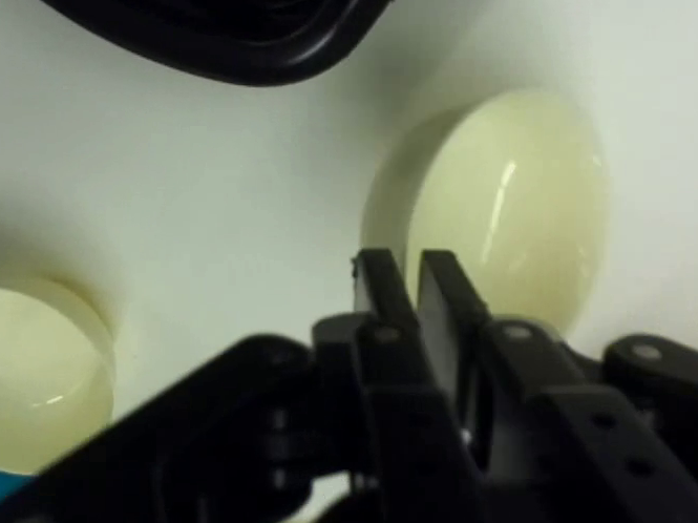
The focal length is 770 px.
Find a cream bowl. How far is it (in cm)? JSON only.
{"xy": [514, 190], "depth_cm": 24.1}
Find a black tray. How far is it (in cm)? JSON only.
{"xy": [257, 61], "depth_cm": 21.5}
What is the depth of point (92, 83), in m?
0.261
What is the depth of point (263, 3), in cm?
23.6
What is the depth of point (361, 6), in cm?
20.3
